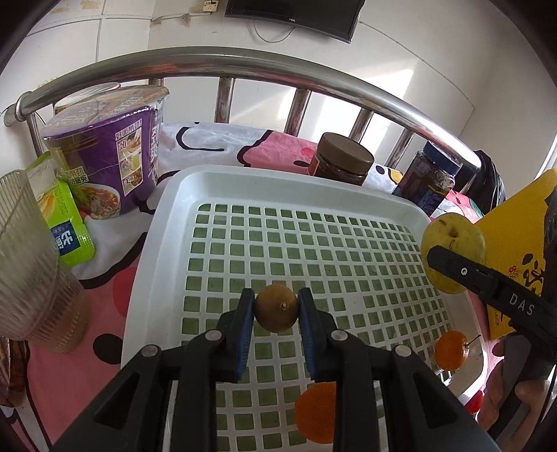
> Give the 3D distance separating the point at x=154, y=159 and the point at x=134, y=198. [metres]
0.042 m
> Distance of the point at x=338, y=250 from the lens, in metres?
0.192 m
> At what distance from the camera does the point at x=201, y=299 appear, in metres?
0.135 m
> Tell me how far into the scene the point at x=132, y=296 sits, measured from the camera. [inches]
3.9 in
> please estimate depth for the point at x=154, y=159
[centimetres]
17.2 cm
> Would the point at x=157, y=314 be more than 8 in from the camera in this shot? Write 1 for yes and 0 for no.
0
